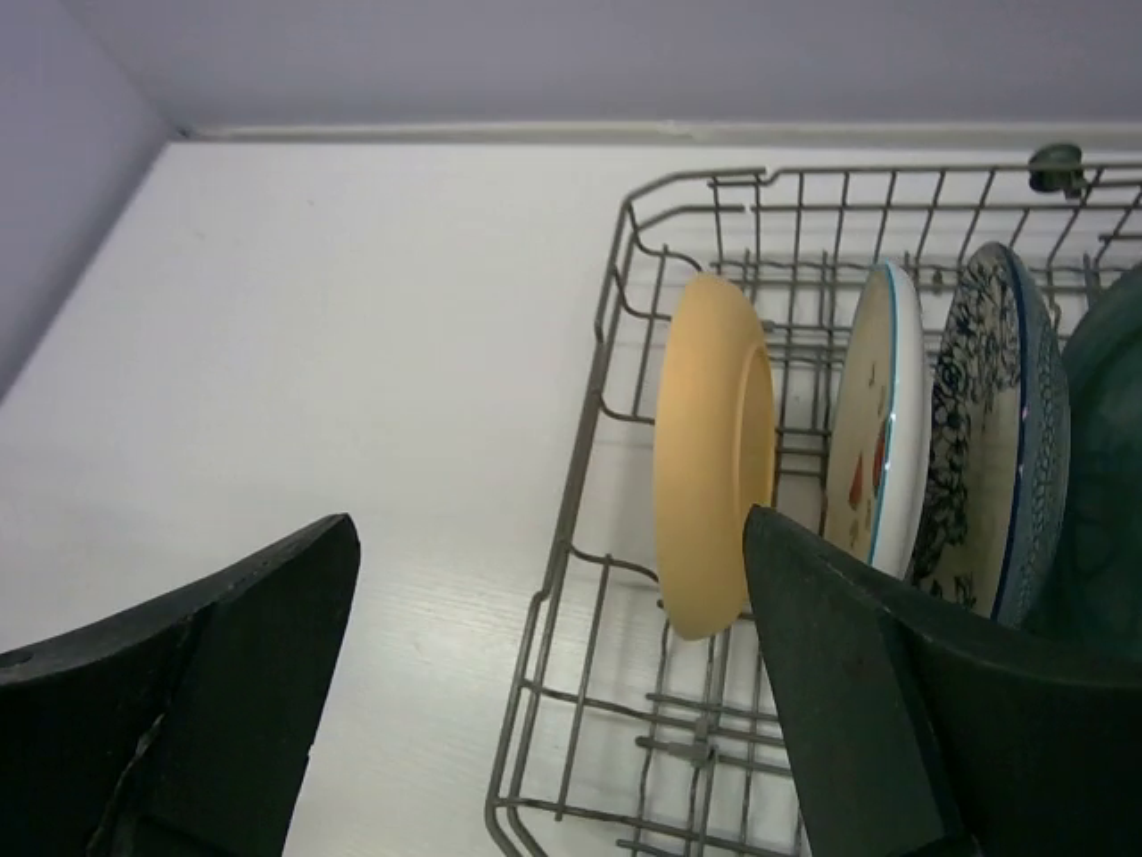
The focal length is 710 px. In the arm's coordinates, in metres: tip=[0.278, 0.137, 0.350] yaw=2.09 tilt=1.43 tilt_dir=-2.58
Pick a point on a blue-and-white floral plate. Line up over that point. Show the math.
Blue-and-white floral plate: pixel (1001, 415)
Spot straight below the gripper: (702, 737)
Offset right in the picture ≈ 0.157 m
Offset up in the picture ≈ 0.105 m
Picture right, in the arm's axes = (cos(yaw), sin(yaw)) = (cos(2.09), sin(2.09)) = (-0.496, 0.868)
Picture up, in the arm's axes = (-sin(yaw), cos(yaw)) = (-0.868, -0.496)
Move = offset right * picture right + offset up * picture up = 0.157 * (-0.496, 0.868) + 0.105 * (-0.868, -0.496) = (-0.169, 0.084) m
New position = tip + move = (0.278, 0.137) + (-0.169, 0.084) = (0.109, 0.221) m
Length of the move = sqrt((-0.169)^2 + 0.084^2) = 0.189 m
Lined up before the move (within 0.02 m)? 0.189 >= 0.02, so no
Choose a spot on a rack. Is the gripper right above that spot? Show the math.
Rack: pixel (639, 748)
Spot straight below the gripper: (702, 737)
Offset right in the picture ≈ -0.039 m
Offset up in the picture ≈ -0.004 m
Picture right, in the arm's axes = (cos(yaw), sin(yaw)) = (cos(2.09), sin(2.09)) = (-0.496, 0.868)
Picture up, in the arm's axes = (-sin(yaw), cos(yaw)) = (-0.868, -0.496)
Move = offset right * picture right + offset up * picture up = -0.039 * (-0.496, 0.868) + (-0.004) * (-0.868, -0.496) = (0.023, -0.032) m
New position = tip + move = (0.278, 0.137) + (0.023, -0.032) = (0.301, 0.105) m
Length of the move = sqrt(0.023^2 + (-0.032)^2) = 0.039 m
Lined up (within 0.02 m)? 0.039 >= 0.02, so no
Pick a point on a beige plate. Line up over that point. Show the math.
Beige plate: pixel (716, 397)
Spot straight below the gripper: (702, 737)
Offset right in the picture ≈ 0.035 m
Offset up in the picture ≈ 0.115 m
Picture right, in the arm's axes = (cos(yaw), sin(yaw)) = (cos(2.09), sin(2.09)) = (-0.496, 0.868)
Picture up, in the arm's axes = (-sin(yaw), cos(yaw)) = (-0.868, -0.496)
Move = offset right * picture right + offset up * picture up = 0.035 * (-0.496, 0.868) + 0.115 * (-0.868, -0.496) = (-0.117, -0.027) m
New position = tip + move = (0.278, 0.137) + (-0.117, -0.027) = (0.161, 0.110) m
Length of the move = sqrt((-0.117)^2 + (-0.027)^2) = 0.120 m
Lined up before the move (within 0.02 m)? 0.120 >= 0.02, so no
